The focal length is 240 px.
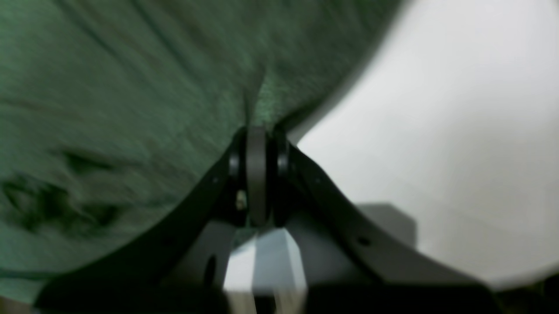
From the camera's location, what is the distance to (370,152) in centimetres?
12.4

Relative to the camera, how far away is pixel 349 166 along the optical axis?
126 mm

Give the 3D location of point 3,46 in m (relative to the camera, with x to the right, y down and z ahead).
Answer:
(-0.190, -0.077, 0.160)

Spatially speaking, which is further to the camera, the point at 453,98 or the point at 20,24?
the point at 20,24

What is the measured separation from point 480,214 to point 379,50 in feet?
0.308

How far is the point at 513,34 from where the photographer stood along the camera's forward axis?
0.107m

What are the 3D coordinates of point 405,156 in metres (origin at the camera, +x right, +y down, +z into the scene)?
(0.064, 0.000, 0.120)

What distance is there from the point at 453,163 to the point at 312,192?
3.35 inches

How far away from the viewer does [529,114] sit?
0.108 m

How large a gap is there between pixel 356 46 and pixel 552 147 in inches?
4.00

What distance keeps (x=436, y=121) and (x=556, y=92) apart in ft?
0.167

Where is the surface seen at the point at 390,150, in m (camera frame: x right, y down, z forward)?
(0.057, -0.004, 0.122)

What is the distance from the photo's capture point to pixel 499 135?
0.111m

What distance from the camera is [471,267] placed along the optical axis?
117 mm

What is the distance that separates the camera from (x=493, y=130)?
11.1 cm

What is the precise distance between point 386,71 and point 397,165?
0.158 feet

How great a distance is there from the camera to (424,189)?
0.391 ft

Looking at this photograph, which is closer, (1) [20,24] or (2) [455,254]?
(2) [455,254]

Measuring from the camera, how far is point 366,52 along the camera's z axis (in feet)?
0.403

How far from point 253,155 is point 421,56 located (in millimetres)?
96
